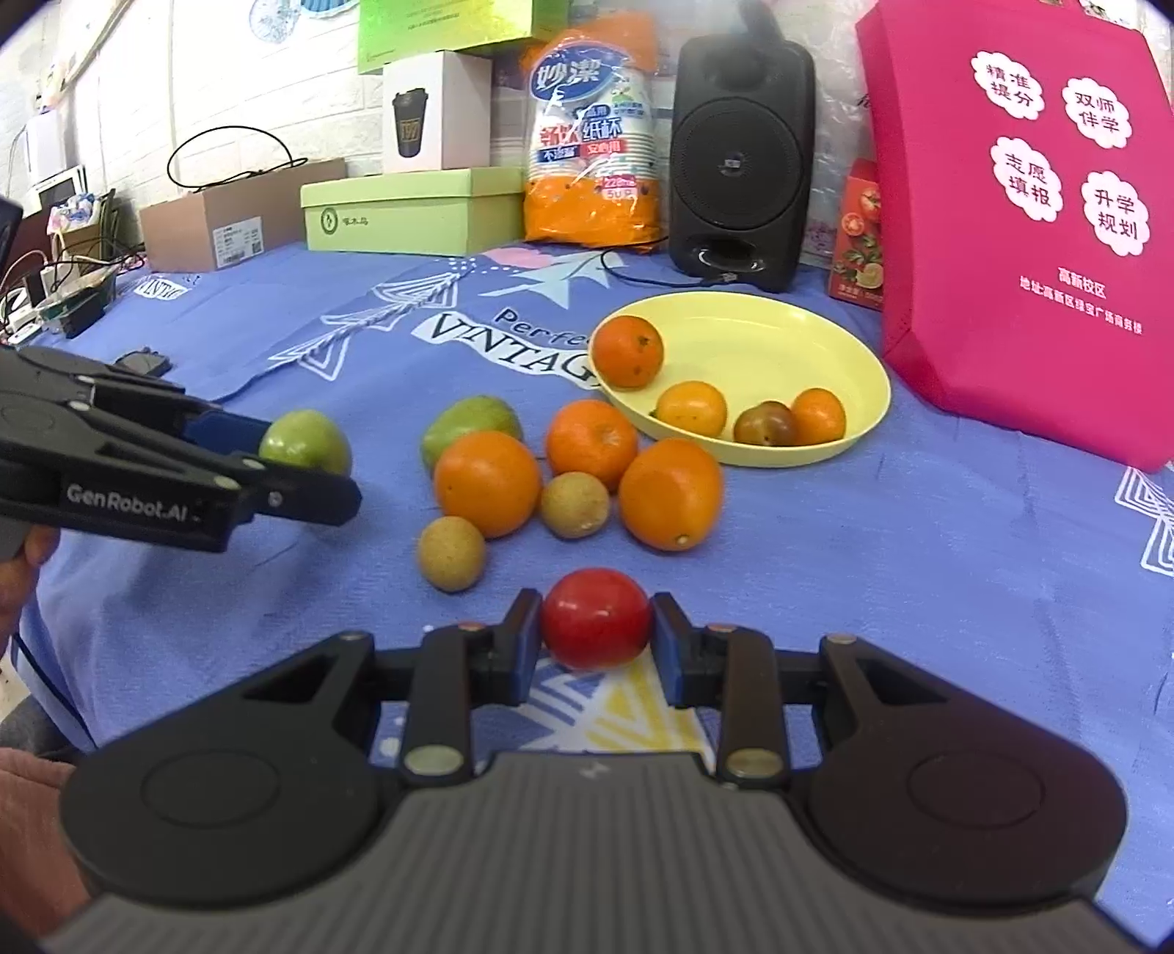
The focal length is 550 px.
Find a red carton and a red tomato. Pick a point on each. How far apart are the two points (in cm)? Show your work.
Red carton: at (858, 263), depth ≈ 40.7 cm
Red tomato: at (596, 614), depth ≈ 12.4 cm
Offset in the image plane ≈ 31.3 cm
Depth offset = 40.7 - 12.4 = 28.3 cm
Straight-line distance = sqrt(offset in the image plane^2 + depth offset^2) = sqrt(31.3^2 + 28.3^2) = 42.2 cm
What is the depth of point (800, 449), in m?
0.245
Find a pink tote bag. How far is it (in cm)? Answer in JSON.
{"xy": [1000, 269], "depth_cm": 27.0}
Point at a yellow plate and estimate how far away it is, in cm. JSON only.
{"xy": [760, 349], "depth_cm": 35.7}
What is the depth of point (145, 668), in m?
0.147
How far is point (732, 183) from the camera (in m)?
0.411
